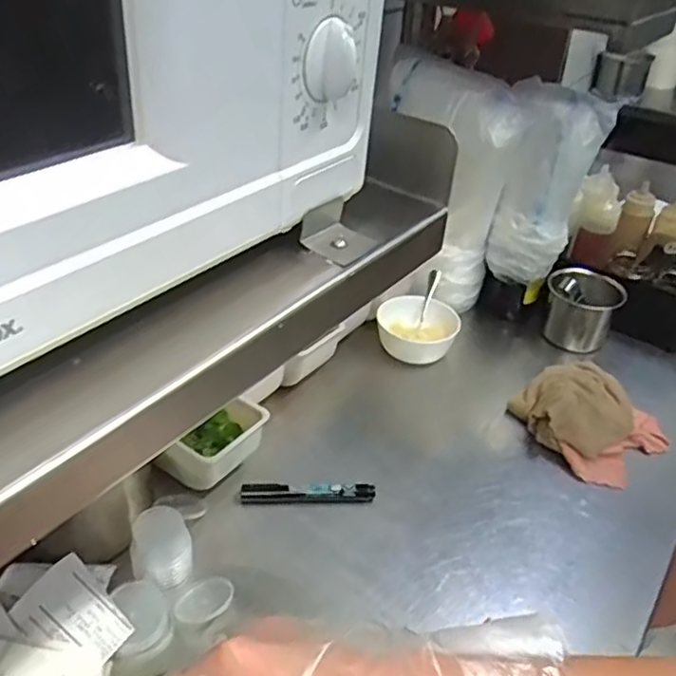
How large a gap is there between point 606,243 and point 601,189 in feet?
0.255

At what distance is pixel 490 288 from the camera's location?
97.4 cm

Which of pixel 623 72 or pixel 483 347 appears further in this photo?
pixel 623 72

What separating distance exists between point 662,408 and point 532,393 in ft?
0.577

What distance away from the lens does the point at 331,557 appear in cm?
61.6

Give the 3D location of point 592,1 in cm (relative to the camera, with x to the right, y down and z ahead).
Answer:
(28.5, -37.6, 74.0)

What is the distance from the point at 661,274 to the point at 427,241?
2.039 ft

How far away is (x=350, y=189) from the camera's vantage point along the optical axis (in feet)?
1.304

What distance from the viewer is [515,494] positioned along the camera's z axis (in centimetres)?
68.7

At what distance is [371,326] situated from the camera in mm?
876

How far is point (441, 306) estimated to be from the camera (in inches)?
35.32

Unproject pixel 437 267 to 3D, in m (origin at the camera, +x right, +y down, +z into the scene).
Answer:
(0.138, -0.098, 0.922)

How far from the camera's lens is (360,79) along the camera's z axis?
0.363 m

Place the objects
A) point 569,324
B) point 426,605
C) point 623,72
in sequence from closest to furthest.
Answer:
1. point 426,605
2. point 569,324
3. point 623,72

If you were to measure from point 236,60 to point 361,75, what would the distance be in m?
0.087

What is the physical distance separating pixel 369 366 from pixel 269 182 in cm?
56.3

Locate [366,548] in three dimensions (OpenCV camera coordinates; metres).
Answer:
(0.026, 0.199, 0.627)

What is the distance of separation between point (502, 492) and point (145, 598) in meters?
0.363

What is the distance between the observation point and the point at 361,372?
0.879 m

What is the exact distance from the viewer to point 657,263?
0.952m

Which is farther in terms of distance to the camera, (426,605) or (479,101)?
(479,101)

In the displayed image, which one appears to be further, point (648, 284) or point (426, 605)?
point (648, 284)

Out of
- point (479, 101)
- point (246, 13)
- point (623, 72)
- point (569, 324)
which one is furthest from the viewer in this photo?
point (623, 72)
